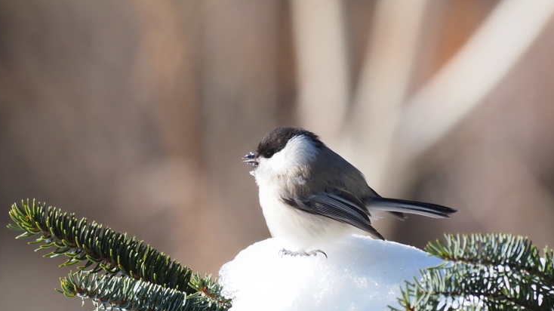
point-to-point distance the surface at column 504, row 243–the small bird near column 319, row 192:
175 mm
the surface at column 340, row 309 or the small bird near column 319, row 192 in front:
the surface at column 340, row 309
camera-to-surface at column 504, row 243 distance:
231 mm
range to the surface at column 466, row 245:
231 mm
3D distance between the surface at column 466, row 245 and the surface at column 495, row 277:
13 mm
